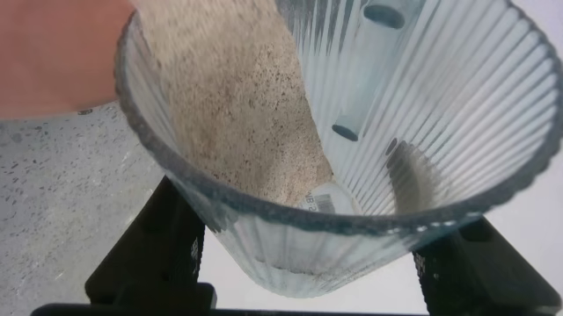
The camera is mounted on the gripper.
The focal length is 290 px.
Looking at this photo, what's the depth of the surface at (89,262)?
About 334 mm
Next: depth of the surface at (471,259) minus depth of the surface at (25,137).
About -80 mm
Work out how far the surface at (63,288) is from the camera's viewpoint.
About 317 mm
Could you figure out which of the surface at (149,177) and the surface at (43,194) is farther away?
The surface at (149,177)
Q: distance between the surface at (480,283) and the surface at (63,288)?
About 399 mm
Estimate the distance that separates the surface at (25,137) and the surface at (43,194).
About 58 mm
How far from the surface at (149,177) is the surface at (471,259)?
About 334 mm
